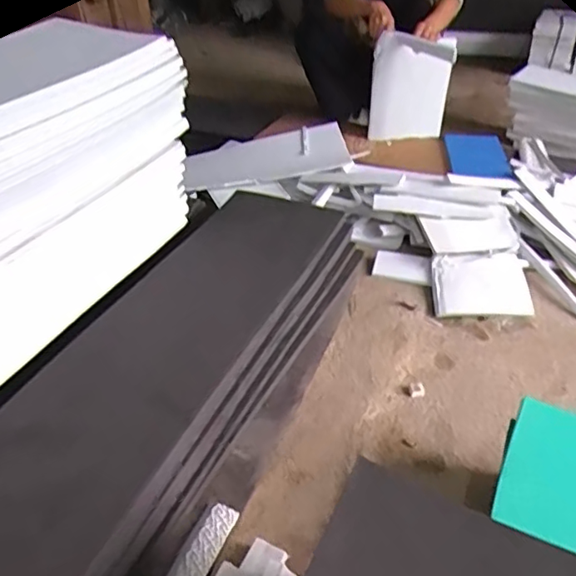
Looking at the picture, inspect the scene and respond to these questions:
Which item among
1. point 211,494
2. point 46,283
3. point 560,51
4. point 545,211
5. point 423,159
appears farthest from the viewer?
point 560,51

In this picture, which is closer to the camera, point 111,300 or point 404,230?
point 111,300

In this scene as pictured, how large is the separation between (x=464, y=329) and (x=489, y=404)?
18.0 cm

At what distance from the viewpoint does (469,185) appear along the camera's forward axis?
1294mm

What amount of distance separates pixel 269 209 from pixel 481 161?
559 millimetres

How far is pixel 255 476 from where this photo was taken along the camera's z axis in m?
0.849

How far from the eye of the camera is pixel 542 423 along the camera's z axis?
76.8 cm

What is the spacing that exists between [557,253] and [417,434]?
0.564 meters

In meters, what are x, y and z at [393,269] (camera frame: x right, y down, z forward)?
(0.229, -0.041, 1.217)

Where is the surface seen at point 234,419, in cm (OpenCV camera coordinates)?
(-8.3, 20.4, 86.6)

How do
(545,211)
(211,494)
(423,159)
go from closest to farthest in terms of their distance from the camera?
(211,494) → (545,211) → (423,159)

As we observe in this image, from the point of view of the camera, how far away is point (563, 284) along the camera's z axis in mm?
1163

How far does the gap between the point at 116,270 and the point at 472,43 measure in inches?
58.06

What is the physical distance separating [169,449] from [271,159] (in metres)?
0.887

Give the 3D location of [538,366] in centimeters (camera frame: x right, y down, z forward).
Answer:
(45.3, 14.3, 101.5)

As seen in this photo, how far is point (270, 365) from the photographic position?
3.132 feet

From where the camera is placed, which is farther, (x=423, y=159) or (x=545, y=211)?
(x=423, y=159)

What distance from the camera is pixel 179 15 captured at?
2122mm

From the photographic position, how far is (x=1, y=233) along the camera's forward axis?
760mm

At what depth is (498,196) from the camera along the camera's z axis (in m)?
1.271

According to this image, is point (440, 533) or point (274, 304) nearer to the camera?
point (440, 533)

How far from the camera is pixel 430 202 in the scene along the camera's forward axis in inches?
50.31

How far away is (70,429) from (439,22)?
1.260 metres
